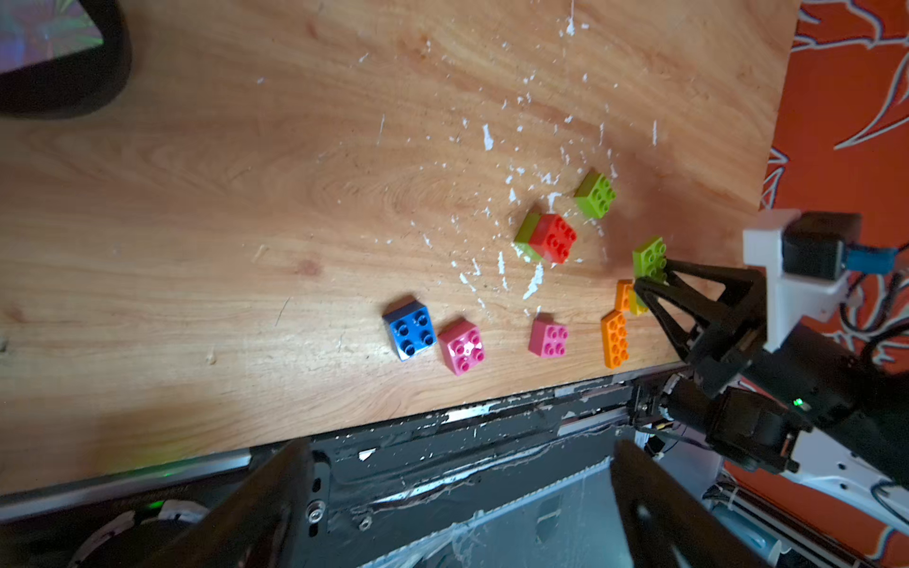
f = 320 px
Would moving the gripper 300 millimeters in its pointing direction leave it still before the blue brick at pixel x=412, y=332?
Nope

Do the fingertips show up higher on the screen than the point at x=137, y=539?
Yep

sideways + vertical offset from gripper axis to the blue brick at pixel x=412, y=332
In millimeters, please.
35 millimeters to the left, 58 millimeters down

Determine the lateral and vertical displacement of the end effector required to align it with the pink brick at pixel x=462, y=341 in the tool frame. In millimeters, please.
3 millimeters to the right, 79 millimeters down

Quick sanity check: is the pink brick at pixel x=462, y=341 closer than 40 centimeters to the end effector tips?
Yep

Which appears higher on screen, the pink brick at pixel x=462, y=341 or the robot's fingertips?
The pink brick at pixel x=462, y=341

